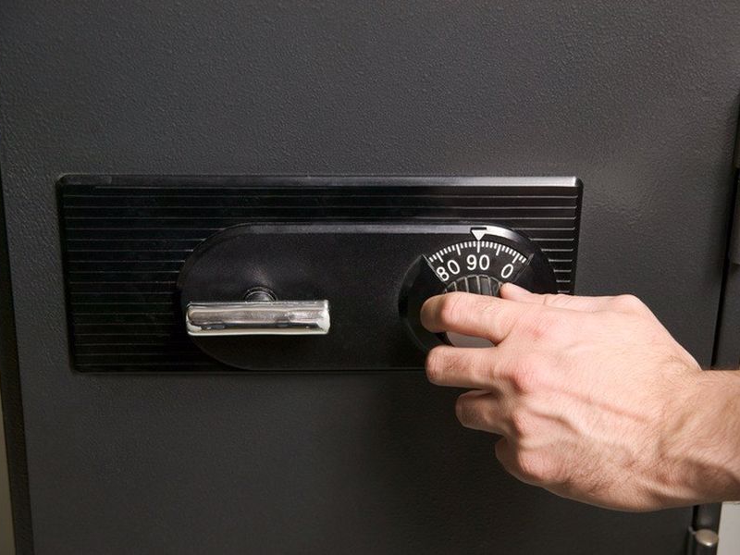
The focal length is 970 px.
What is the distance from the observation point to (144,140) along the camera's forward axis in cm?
62

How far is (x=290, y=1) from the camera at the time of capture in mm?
585

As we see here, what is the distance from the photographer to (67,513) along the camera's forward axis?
69 cm

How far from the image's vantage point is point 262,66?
599 millimetres

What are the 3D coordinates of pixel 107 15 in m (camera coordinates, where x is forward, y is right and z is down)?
(0.59, -0.16, -0.16)

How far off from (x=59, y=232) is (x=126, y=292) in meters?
0.06

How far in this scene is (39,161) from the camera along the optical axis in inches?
24.4

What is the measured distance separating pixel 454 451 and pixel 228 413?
0.16 m

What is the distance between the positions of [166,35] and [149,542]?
0.36m

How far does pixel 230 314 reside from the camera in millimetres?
603

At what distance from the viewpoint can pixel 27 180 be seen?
0.63 meters

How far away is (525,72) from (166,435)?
35 centimetres

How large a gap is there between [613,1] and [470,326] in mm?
217

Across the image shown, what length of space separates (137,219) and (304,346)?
14 centimetres

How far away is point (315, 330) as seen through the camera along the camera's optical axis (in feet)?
2.00

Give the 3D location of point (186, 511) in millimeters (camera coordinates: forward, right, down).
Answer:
(699, -132, 168)

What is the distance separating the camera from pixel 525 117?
62 cm

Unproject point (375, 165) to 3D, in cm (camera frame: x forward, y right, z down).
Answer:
(63, 0, -7)
